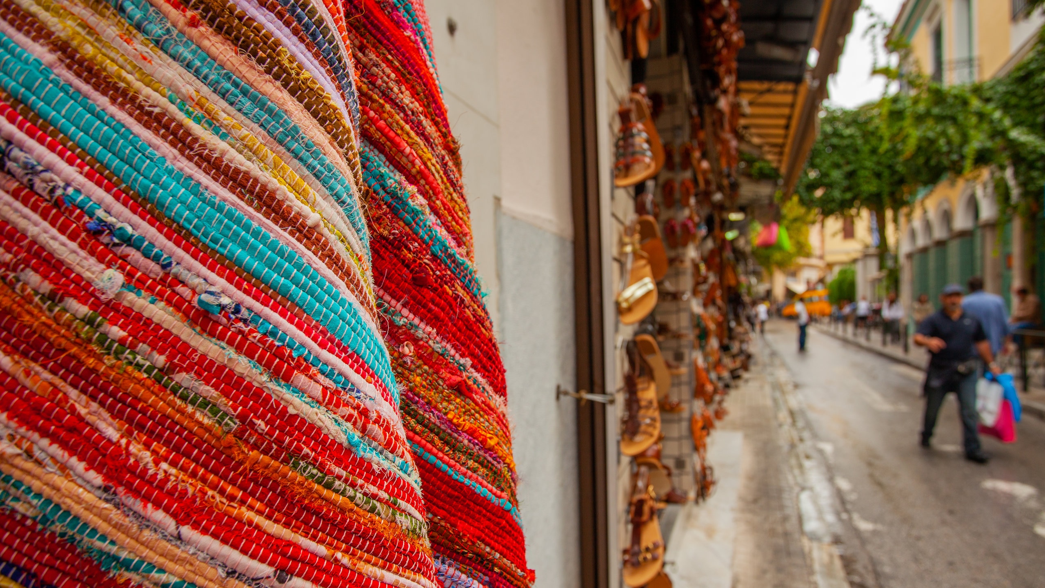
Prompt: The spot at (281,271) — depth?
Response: Depth: 54.1 centimetres.

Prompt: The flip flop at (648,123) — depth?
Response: Depth: 158.7 centimetres.

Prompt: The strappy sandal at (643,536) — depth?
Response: Depth: 151.3 centimetres.

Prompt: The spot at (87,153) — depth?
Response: Depth: 51.7 centimetres.

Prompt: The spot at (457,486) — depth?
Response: Depth: 64.3 centimetres.

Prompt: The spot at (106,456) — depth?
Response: Depth: 51.2 centimetres.

